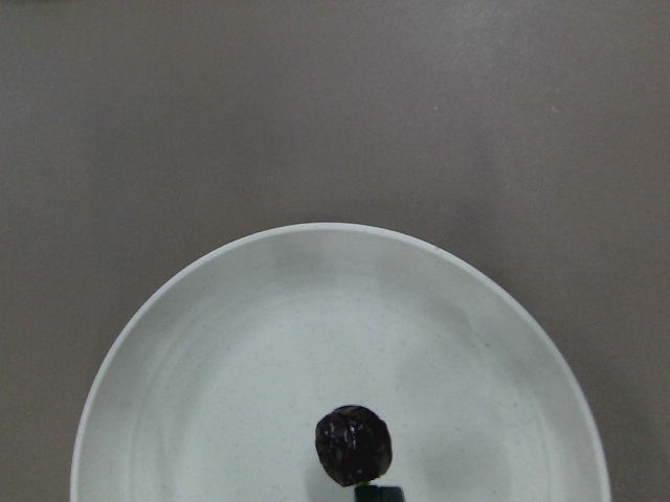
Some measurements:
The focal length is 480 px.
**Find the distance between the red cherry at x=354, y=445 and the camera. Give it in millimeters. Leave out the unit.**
160

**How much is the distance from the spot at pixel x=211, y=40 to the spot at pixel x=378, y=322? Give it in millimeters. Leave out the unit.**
163

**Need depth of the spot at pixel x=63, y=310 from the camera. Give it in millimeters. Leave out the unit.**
231

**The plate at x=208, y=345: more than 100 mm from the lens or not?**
Yes

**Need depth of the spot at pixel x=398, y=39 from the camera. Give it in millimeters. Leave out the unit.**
232

